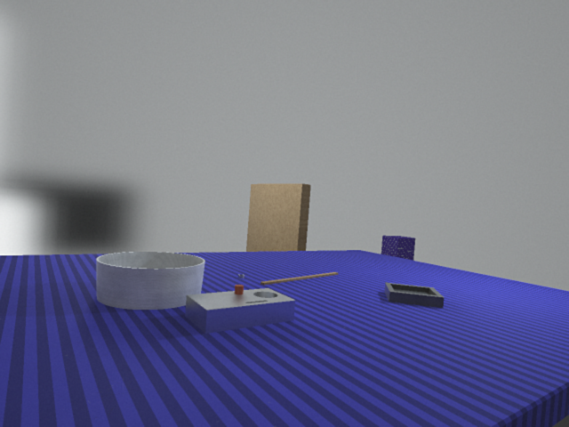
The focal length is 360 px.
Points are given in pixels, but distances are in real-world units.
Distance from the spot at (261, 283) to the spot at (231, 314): 22.1 centimeters
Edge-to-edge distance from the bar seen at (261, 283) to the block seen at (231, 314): 12.2 centimeters
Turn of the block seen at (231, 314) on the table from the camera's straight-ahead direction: 55°
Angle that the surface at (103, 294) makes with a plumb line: 4°
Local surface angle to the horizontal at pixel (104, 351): 0°
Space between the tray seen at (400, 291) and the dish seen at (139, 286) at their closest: 27.3 centimeters
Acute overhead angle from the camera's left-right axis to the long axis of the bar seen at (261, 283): 45°
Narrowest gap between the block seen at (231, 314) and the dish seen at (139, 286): 3.3 centimeters
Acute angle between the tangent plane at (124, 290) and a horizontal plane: 86°
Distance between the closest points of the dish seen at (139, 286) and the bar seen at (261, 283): 11.5 centimeters
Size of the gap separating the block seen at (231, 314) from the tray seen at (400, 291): 18.8 centimeters
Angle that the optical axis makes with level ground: 1°
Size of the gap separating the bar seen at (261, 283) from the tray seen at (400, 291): 13.0 centimeters
